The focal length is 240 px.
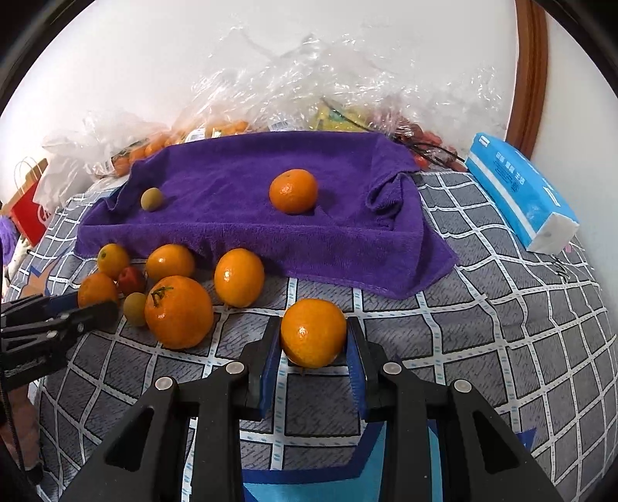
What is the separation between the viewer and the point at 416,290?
0.145 m

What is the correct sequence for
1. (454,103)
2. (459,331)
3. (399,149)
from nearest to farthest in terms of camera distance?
(459,331) < (399,149) < (454,103)

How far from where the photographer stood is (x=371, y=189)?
190 mm

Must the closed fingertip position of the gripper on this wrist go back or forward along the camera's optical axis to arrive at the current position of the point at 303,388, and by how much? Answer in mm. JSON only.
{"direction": "back", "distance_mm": 20}

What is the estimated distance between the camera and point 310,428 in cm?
9.5

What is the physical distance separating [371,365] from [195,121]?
459 millimetres

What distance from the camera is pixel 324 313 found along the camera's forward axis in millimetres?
104

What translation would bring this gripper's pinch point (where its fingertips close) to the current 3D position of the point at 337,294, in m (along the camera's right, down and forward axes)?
(0.014, -0.017, 0.020)

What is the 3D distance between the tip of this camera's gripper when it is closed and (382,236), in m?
0.065

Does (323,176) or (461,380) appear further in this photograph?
(323,176)

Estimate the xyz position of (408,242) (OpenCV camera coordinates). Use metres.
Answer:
(0.057, -0.012, 0.134)

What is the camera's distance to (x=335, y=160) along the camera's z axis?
27.6 cm

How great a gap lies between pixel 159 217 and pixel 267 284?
15.8 cm

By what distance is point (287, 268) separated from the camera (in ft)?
0.510

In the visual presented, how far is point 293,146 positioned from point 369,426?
30.3 centimetres

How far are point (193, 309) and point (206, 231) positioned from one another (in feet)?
0.182

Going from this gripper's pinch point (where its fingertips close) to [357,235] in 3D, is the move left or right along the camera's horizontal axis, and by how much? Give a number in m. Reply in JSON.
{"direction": "right", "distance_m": 0.024}

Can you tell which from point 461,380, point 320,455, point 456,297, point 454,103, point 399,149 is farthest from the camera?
point 454,103

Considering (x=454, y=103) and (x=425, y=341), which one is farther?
(x=454, y=103)

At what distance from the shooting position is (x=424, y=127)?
299mm

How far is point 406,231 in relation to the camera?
145mm

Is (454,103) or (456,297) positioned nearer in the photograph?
(456,297)

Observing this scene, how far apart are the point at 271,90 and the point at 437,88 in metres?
0.288

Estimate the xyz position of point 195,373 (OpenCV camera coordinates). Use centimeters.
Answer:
(-6.7, 6.2, 11.3)

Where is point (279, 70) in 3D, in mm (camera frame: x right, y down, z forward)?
(-57, -318, 296)

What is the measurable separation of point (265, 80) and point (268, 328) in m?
0.392

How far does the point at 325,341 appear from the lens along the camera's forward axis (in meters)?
0.097
